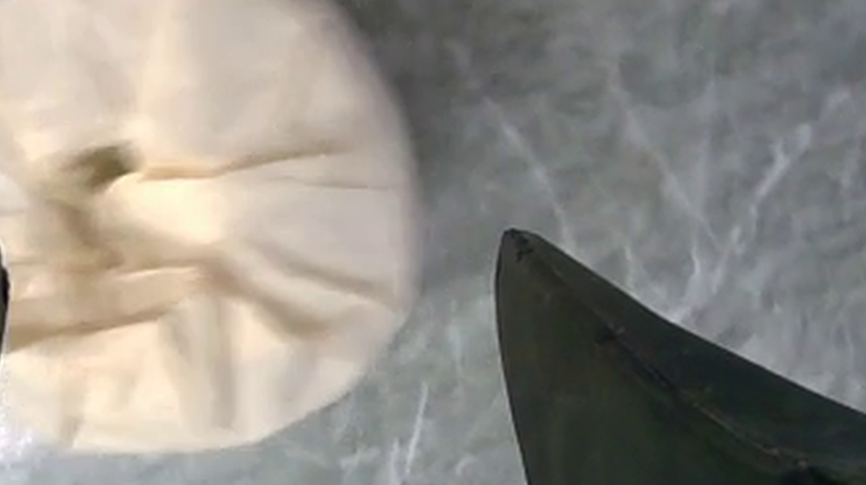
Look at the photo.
I need to line up with the cream roll. How far sideways?

Left: 18 millimetres.

In the approach direction, what's the distance between the fingertips and the cream roll?

44 millimetres.

